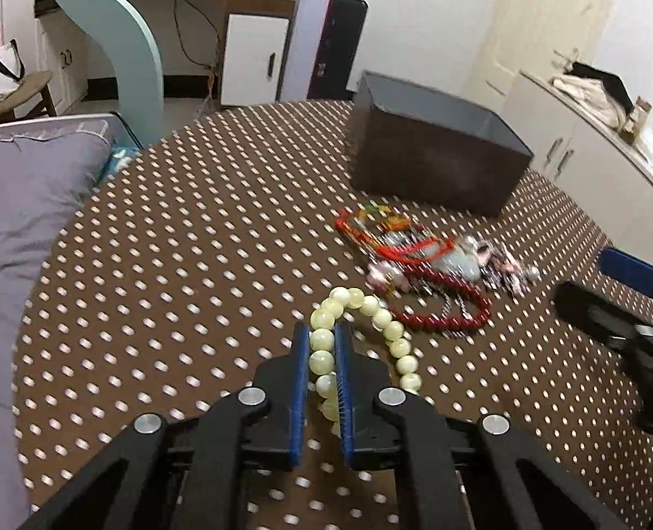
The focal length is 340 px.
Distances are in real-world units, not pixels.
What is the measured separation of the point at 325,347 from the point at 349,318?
0.143ft

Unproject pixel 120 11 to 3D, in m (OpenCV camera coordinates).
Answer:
(-0.388, -0.471, 0.405)

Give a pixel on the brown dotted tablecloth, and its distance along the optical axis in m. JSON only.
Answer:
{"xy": [189, 261], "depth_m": 0.170}

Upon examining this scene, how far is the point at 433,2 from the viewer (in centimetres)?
159.5

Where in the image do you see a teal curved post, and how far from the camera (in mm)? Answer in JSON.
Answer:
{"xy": [113, 21], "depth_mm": 415}

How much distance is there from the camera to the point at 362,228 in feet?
0.712

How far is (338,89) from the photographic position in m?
1.544

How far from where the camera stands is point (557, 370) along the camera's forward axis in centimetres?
17.2

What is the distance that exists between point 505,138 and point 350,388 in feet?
0.916

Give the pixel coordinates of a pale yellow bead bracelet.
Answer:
(376, 316)

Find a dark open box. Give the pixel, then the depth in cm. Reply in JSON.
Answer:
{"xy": [433, 152], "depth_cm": 22.0}

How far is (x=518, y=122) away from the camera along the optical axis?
1098mm

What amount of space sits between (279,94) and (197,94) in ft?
2.297

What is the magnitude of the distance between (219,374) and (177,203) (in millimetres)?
115

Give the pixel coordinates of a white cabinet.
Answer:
(608, 168)

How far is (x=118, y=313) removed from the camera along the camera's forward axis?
13.9cm

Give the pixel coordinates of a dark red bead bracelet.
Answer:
[449,312]

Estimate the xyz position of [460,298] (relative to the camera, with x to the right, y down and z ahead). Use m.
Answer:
(0.082, 0.021, 0.195)

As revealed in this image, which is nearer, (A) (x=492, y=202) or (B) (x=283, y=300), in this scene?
(B) (x=283, y=300)

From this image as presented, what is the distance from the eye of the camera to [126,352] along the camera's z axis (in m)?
0.128

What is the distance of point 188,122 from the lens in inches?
61.75

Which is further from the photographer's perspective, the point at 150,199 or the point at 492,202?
the point at 492,202

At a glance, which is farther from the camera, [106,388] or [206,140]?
[206,140]
